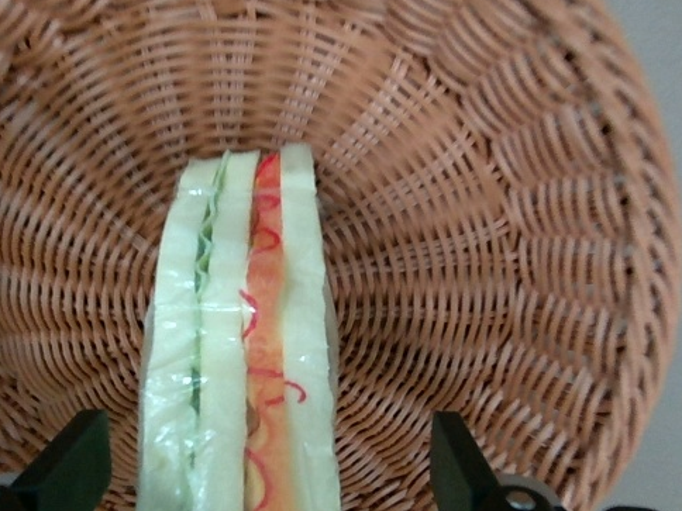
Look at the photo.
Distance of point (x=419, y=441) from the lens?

Estimated at 235 mm.

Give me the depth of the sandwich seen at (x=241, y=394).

It's about 136 mm away.

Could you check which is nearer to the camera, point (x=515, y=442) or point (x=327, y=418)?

Point (x=327, y=418) is closer.

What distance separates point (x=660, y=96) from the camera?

Close to 211 mm.

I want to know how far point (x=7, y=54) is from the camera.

Looks like 185 mm.

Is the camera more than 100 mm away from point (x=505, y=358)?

yes

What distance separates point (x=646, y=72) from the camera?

I'd say 208 mm.

